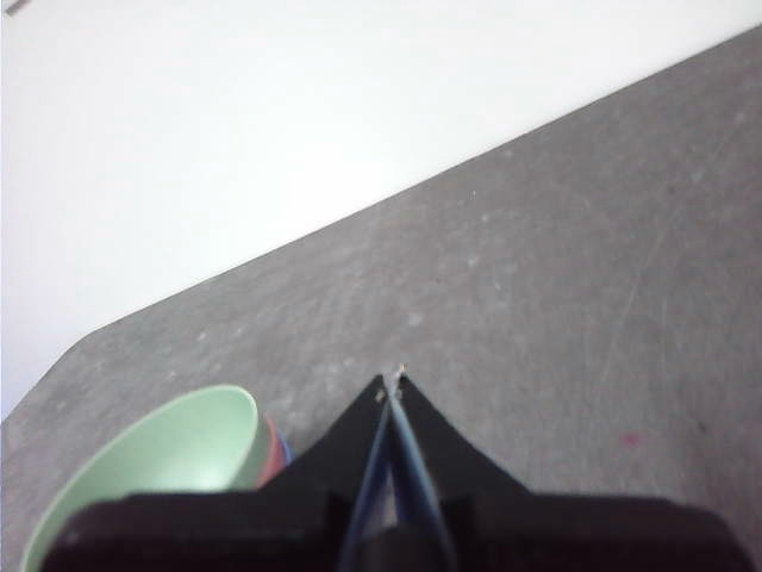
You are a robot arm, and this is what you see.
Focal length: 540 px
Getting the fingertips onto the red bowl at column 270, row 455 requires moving 6.9 cm left, 13.4 cm down and 14.1 cm forward.
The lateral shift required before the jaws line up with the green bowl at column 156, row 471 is 16.8 cm left.
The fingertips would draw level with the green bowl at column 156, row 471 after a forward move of 19.8 cm.
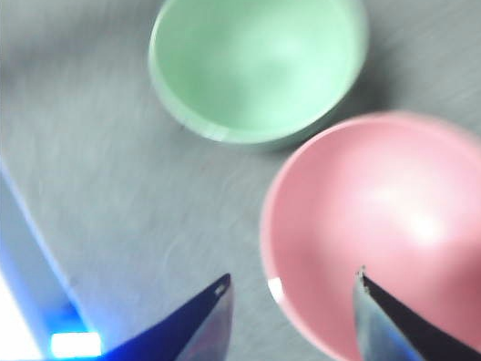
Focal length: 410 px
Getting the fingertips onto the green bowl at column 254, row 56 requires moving 3.2 cm left, 6.3 cm up and 24.9 cm forward.
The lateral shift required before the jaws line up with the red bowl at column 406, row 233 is 8.3 cm right.
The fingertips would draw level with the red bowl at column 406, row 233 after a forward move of 15.7 cm.
